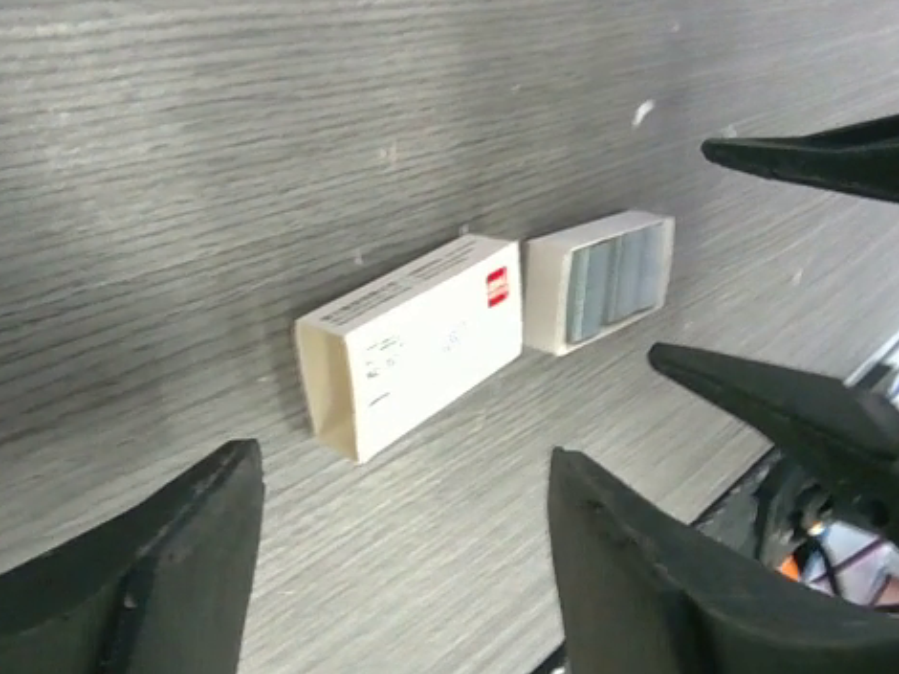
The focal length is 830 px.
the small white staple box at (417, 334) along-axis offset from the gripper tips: 0.033 m
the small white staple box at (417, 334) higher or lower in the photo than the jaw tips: higher
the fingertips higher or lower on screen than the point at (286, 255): lower
